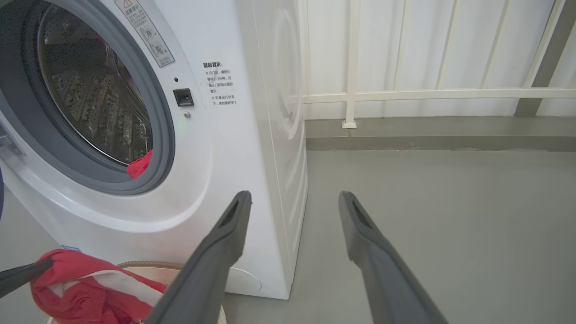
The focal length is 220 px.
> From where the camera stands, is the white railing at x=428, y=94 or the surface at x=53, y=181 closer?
the surface at x=53, y=181
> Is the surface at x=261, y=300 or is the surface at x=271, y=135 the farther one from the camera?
the surface at x=261, y=300
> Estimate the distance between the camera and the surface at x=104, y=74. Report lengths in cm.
approximately 61.8 centimeters
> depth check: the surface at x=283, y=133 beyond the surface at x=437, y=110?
no
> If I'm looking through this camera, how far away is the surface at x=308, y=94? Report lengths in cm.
approximately 116.4 centimeters
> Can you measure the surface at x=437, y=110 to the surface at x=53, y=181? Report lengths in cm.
approximately 154.8 centimeters
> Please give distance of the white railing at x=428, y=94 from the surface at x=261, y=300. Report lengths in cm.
approximately 114.8 centimeters
